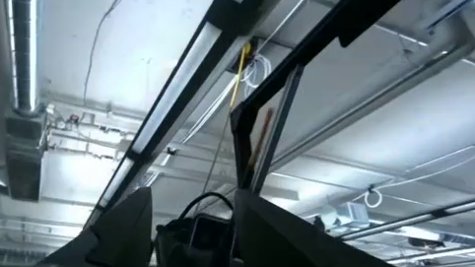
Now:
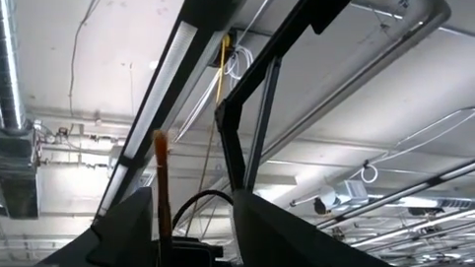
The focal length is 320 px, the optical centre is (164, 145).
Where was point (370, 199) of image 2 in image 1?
[370, 224]
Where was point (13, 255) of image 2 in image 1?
[9, 236]
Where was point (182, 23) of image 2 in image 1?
[207, 23]
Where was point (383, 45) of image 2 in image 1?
[404, 70]
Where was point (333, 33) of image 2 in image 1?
[355, 52]
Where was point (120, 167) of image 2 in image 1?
[127, 161]
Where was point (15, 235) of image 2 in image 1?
[13, 216]
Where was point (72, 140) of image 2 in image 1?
[82, 128]
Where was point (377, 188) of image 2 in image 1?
[380, 214]
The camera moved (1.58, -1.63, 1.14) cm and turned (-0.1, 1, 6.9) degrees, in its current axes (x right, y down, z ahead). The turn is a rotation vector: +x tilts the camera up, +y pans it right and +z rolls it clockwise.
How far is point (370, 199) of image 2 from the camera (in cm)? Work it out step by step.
In image 1: (370, 224)
Lens distortion: small
Without the rotation = (370, 224) rotated by (0.1, -1, -6.9) degrees = (370, 198)
Parallax in y = 198 − 199 = -1 px, too small to triangulate
Depth ≈ 419.2 cm
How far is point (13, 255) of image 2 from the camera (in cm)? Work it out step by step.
In image 1: (9, 236)
Lens distortion: small
Without the rotation = (9, 236) rotated by (0.1, -1, -6.9) degrees = (14, 255)
Parallax in x = 14 − 13 = 1 px, too small to triangulate
Depth ≈ 489.3 cm
